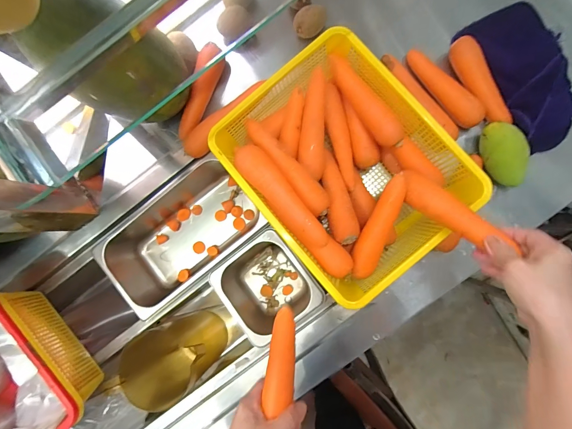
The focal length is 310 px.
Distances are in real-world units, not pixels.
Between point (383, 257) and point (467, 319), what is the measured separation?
1088mm

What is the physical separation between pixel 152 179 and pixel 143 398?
0.440 metres

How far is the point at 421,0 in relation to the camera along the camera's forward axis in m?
0.969

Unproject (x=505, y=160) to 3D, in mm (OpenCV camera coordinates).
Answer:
(360, -89, 503)

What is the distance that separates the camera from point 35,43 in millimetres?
359

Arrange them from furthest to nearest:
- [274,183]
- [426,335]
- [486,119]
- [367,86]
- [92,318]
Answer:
[426,335]
[92,318]
[486,119]
[367,86]
[274,183]

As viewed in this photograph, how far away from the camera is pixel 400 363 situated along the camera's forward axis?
4.668ft

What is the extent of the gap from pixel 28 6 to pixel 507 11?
70.8cm

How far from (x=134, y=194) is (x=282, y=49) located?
415 mm

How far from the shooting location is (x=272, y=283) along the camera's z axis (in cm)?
66.6

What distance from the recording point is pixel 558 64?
20.43 inches

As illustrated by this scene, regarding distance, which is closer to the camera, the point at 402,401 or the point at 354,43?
the point at 354,43

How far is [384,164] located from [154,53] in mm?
402

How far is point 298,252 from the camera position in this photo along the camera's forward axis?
462 millimetres

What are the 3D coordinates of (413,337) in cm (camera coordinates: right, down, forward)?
(57.9, 56.1, 141.1)

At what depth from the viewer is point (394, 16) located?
3.410ft

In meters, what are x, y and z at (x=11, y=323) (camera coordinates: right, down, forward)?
(-0.434, 0.172, 0.503)

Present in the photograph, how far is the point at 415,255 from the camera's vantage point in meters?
0.430

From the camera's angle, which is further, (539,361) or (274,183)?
(274,183)

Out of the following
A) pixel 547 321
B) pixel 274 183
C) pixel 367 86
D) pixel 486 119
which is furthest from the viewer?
pixel 486 119

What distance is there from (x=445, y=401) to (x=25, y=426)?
1.486 metres

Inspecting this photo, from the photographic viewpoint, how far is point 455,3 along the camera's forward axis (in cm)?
91.6

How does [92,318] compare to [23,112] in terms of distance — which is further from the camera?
[92,318]
